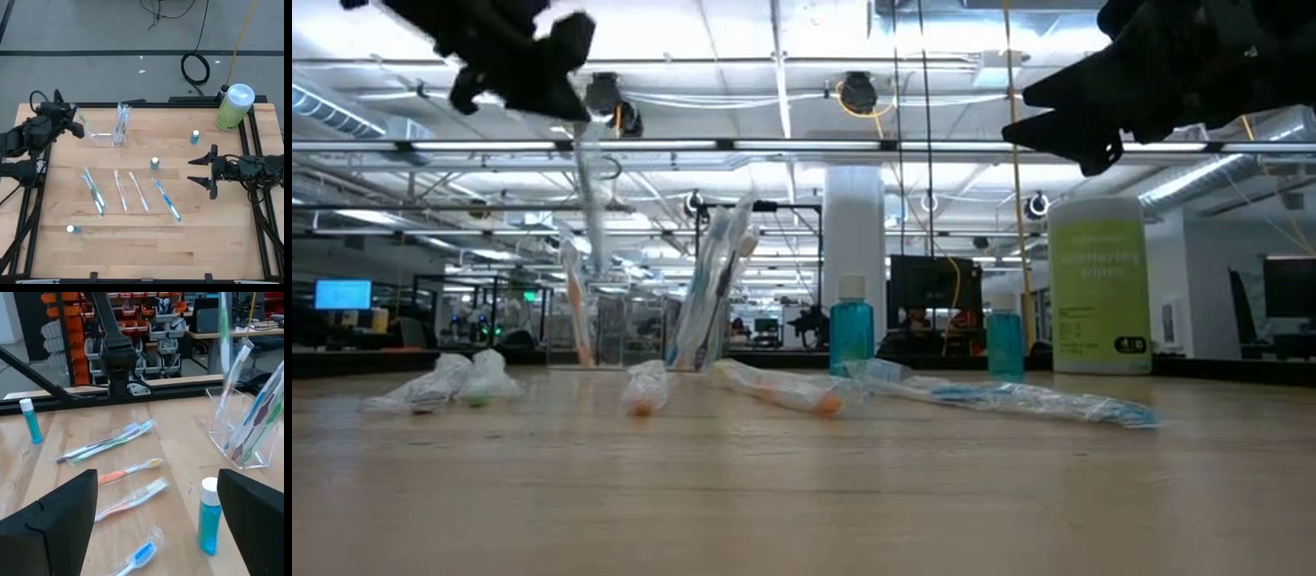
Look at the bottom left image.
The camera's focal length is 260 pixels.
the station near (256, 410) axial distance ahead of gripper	27.8 cm
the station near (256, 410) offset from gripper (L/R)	17.7 cm to the right
